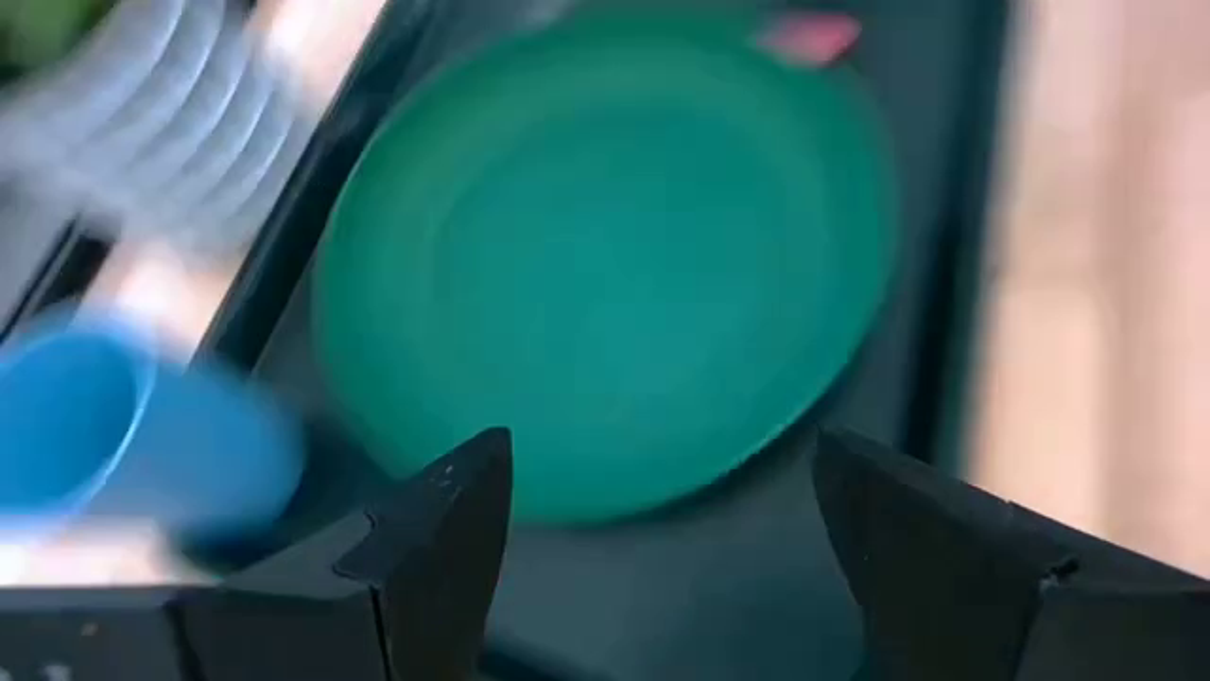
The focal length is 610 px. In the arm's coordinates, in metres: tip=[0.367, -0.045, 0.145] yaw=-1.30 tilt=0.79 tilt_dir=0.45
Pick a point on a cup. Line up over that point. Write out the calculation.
Cup: at (144, 437)
Spot straight below the gripper: (704, 546)
Gap right in the picture: about -0.182 m
Gap up in the picture: about 0.029 m
Picture right, in the arm's axes = (cos(yaw), sin(yaw)) = (cos(-1.30), sin(-1.30)) = (0.267, -0.964)
Picture up, in the arm's axes = (-sin(yaw), cos(yaw)) = (0.964, 0.267)
Move = gap right * picture right + gap up * picture up = -0.182 * (0.267, -0.964) + 0.029 * (0.964, 0.267) = (-0.021, 0.183) m
Target = tip + move = (0.367, -0.045) + (-0.021, 0.183) = (0.346, 0.138) m
Length of the move = sqrt((-0.021)^2 + 0.183^2) = 0.184 m
Lined up before moving (within 0.02 m)? 0.184 >= 0.02, so no
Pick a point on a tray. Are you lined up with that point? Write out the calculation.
Tray: at (694, 593)
Spot straight below the gripper: (704, 546)
Gap right in the picture: about -0.005 m
Gap up in the picture: about -0.017 m
Picture right, in the arm's axes = (cos(yaw), sin(yaw)) = (cos(-1.30), sin(-1.30)) = (0.267, -0.964)
Picture up, in the arm's axes = (-sin(yaw), cos(yaw)) = (0.964, 0.267)
Move = gap right * picture right + gap up * picture up = -0.005 * (0.267, -0.964) + (-0.017) * (0.964, 0.267) = (-0.018, 0.000) m
Target = tip + move = (0.367, -0.045) + (-0.018, 0.000) = (0.349, -0.045) m
Length of the move = sqrt((-0.018)^2 + 0.000^2) = 0.018 m
Lined up (within 0.02 m)? 0.018 < 0.02, so yes
